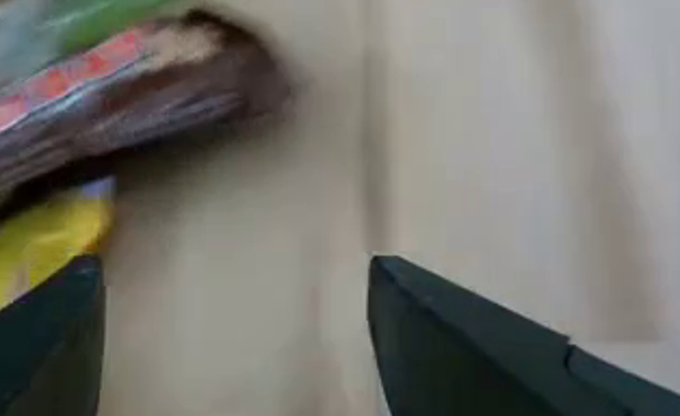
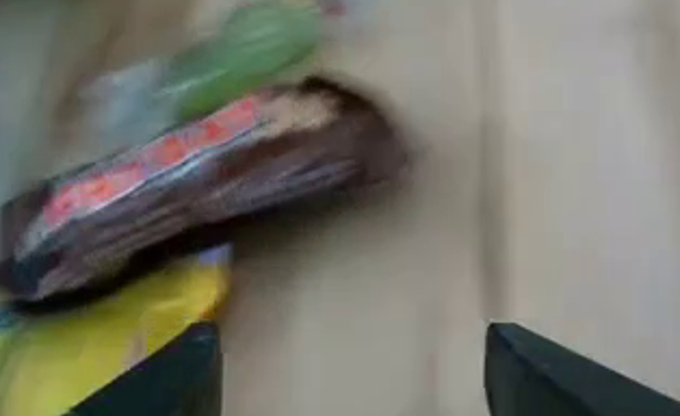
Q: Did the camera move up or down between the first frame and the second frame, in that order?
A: up
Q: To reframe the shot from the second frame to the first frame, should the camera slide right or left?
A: right
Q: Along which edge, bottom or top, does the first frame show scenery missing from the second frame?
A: bottom
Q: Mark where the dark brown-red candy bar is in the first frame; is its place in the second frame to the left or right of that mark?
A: right
